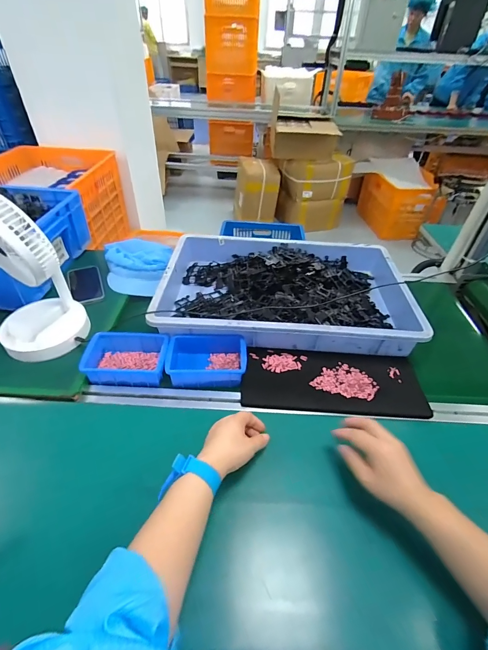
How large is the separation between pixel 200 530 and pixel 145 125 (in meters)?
1.975

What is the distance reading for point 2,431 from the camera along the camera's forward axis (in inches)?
23.21

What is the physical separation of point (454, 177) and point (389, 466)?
2.205 meters

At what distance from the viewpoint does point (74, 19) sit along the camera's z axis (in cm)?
129.2

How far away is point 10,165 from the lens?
1.397 m

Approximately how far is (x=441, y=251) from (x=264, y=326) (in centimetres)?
70.5

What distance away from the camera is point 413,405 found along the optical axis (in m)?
0.573

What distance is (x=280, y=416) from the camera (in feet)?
1.863

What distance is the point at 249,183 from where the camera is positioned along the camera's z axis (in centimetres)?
238.0

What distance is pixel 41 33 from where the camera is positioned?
124.5 centimetres

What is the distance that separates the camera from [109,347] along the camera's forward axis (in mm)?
657

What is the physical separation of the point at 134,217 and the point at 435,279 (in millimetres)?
1473

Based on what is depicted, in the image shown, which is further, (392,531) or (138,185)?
(138,185)

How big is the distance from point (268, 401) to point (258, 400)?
0.70 inches

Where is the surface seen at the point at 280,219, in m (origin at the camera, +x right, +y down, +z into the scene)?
(0.315, -0.903, 2.720)

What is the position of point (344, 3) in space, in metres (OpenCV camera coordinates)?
(0.643, -2.066, 2.041)

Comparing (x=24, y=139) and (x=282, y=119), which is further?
(x=282, y=119)

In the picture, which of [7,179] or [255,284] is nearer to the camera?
[255,284]

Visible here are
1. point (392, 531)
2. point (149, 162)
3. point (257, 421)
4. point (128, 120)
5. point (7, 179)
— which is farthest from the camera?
point (149, 162)

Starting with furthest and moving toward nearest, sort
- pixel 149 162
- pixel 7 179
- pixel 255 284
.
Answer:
1. pixel 149 162
2. pixel 7 179
3. pixel 255 284

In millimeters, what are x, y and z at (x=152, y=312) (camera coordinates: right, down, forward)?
(-181, -25, 627)

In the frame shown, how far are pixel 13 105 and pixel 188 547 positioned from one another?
1762 mm

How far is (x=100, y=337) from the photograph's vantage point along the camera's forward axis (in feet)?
2.076
